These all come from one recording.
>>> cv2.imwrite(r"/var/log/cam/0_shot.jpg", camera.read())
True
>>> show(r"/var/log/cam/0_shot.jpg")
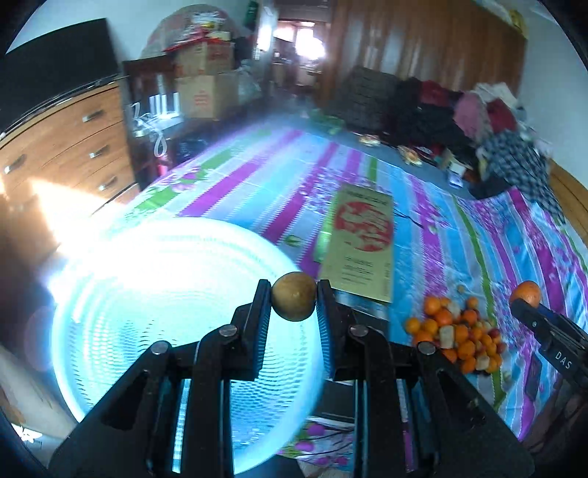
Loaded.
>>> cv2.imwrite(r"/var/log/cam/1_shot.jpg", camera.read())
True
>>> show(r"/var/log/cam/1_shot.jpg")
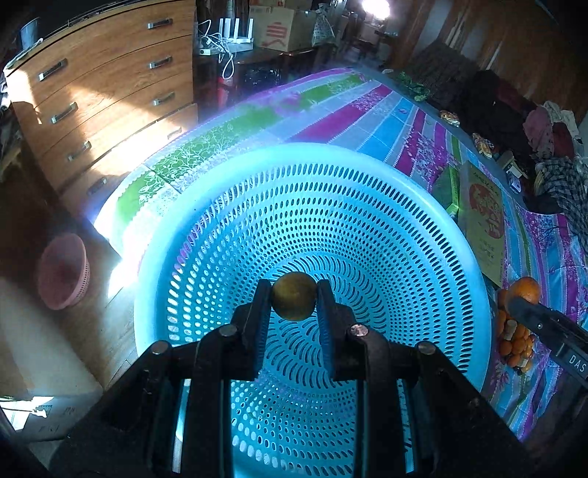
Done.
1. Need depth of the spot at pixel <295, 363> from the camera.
Estimated at 8.4 inches.
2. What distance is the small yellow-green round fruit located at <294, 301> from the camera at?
The camera is 4.4 inches from the small yellow-green round fruit located at <294, 301>.
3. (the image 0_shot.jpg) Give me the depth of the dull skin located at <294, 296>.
The camera is 4.3 inches from the dull skin located at <294, 296>.
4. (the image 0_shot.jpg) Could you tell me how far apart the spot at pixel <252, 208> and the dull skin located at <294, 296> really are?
About 18.0 inches, straight-line.
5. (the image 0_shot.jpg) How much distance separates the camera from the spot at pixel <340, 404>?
7.5 inches or so.
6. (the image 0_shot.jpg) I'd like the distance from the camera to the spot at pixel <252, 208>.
21.5 inches or so.
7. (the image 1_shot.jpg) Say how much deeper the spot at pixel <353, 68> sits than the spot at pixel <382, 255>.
The spot at pixel <353, 68> sits 22.2 inches further back.
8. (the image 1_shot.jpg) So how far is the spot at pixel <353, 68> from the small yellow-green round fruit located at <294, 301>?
Looks like 45.4 inches.
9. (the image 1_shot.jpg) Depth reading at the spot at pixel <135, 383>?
It's 1.9 inches away.
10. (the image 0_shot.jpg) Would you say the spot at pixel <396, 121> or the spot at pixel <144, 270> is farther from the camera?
Looks like the spot at pixel <396, 121>.
